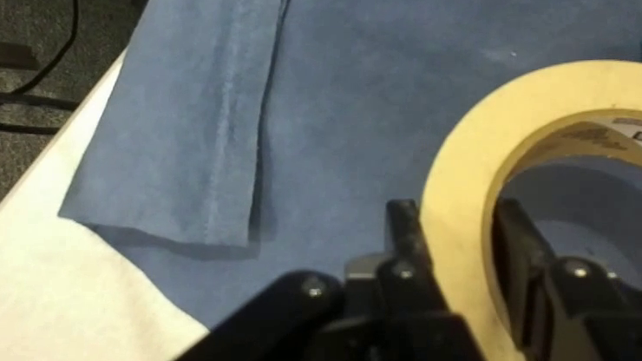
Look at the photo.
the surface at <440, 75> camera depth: 258 millimeters.
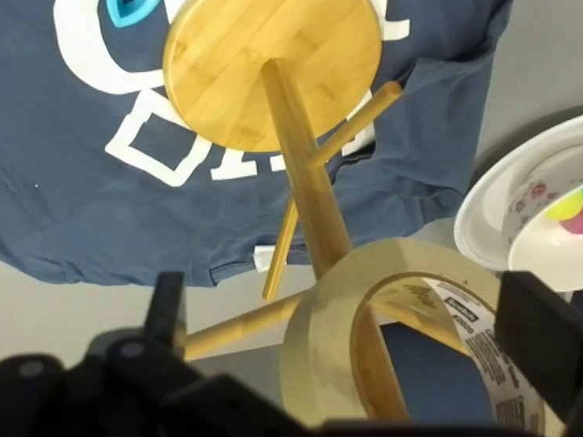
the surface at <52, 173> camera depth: 492 millimeters.
